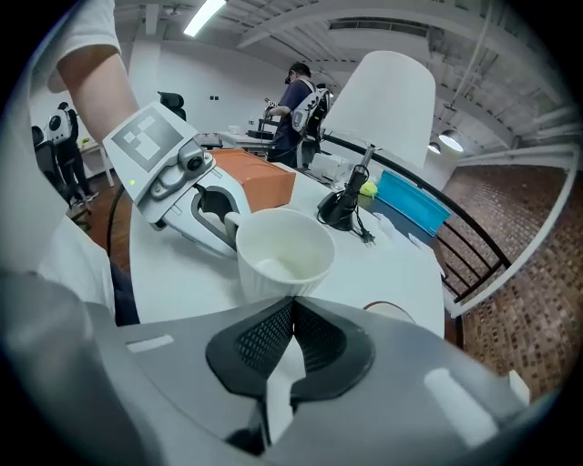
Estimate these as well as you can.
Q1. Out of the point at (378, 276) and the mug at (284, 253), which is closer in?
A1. The mug at (284, 253), it seems.

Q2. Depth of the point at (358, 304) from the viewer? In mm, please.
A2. Looks like 187 millimetres.

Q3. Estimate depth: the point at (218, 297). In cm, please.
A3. Depth: 15.1 centimetres.

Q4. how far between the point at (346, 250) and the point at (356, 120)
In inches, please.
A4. approx 9.3 inches

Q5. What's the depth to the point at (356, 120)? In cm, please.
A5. Close to 16.3 centimetres.

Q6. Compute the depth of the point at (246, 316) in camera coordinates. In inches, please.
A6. I'd estimate 2.7 inches.

